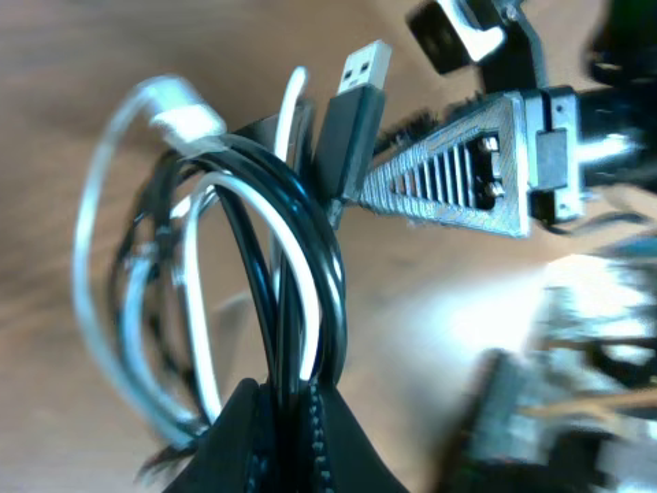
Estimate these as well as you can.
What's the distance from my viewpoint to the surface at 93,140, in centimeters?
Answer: It's about 38.7 cm away.
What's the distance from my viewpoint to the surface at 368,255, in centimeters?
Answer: It's about 56.6 cm away.
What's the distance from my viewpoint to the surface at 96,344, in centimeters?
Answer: It's about 32.7 cm away.
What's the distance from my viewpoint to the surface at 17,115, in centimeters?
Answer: It's about 35.0 cm away.
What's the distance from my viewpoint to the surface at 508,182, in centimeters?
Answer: It's about 20.3 cm away.
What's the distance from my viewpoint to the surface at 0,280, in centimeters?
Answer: It's about 30.1 cm away.
